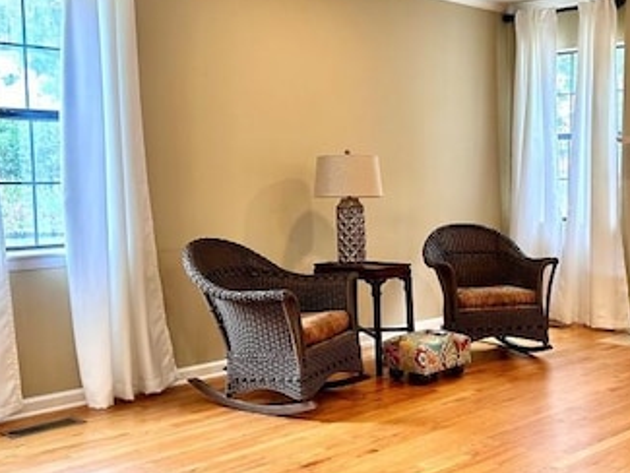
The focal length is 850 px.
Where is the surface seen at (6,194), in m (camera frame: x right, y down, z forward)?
(-1.60, -0.22, 4.74)

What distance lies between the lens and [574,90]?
22.3ft

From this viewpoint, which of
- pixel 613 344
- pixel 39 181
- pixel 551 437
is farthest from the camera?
pixel 613 344

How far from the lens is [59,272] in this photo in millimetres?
4806

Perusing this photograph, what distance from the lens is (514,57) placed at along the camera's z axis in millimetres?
7216

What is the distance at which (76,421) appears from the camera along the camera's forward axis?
4.51 m

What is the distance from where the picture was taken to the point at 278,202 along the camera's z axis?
573cm

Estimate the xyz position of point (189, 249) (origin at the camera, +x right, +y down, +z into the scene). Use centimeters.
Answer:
(-68, 7, 482)

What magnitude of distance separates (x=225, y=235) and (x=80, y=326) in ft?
3.67

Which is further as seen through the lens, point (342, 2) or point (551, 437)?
point (342, 2)

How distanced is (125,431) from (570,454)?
2149mm

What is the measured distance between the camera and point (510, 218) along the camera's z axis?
23.5 feet

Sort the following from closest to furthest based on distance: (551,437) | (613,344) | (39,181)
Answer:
(551,437) → (39,181) → (613,344)

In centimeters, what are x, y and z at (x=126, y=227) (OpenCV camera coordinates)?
(-101, -5, 484)

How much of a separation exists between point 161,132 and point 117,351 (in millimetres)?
1292

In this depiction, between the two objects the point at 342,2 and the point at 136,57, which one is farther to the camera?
the point at 342,2

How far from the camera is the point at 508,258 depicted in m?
6.06

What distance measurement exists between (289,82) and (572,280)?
112 inches

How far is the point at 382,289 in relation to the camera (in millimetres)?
6333

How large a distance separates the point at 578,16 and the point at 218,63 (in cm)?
312

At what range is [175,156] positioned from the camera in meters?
5.22

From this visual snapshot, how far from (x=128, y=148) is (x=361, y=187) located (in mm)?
1416
